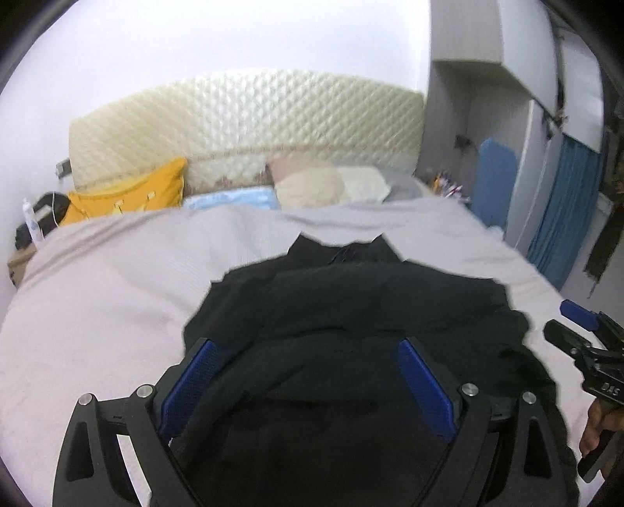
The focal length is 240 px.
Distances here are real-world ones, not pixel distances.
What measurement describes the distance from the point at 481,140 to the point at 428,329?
142.6 centimetres

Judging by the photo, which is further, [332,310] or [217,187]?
[217,187]

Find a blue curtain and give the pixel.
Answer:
[561, 211]

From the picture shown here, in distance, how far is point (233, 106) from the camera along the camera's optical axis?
758mm

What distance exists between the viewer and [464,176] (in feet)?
3.92

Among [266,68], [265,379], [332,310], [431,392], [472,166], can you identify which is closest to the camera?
[431,392]

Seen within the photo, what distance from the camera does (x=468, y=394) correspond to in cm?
6.3

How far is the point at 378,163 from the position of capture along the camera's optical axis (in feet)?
3.42

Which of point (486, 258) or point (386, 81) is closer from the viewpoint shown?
point (486, 258)

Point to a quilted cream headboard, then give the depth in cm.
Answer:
(250, 125), 82.3 cm

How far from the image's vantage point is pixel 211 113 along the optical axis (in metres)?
0.74

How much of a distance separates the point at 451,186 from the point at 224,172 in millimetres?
1266

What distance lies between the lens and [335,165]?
0.88m

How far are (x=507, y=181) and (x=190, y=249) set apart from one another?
1.30 meters

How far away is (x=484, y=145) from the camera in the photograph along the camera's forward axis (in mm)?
689

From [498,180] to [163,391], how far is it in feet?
4.05

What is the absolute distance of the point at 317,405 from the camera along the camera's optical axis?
0.17m

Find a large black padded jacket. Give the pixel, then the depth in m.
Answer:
(350, 312), 0.232 m

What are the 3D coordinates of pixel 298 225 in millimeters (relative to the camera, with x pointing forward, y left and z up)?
(612, 29, 118)

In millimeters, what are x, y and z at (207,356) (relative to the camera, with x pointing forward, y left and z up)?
(99, 47, -39)

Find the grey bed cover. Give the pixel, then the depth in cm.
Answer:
[117, 281], 41.4 cm
